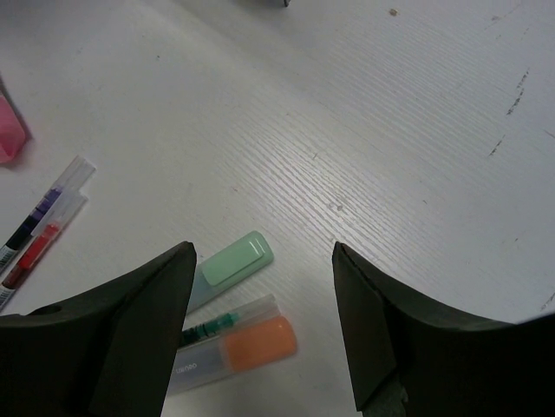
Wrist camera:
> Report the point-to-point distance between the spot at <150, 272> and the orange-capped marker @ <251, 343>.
12.3cm
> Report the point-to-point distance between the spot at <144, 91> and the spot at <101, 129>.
4.5cm
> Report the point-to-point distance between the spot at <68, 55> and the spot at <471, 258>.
34.7cm
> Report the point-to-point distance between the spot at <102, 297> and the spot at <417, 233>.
19.8cm
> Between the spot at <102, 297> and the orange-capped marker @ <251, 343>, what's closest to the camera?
the spot at <102, 297>
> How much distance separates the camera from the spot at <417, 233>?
22.7cm
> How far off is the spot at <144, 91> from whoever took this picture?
26.7cm
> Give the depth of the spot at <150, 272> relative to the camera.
10.6cm
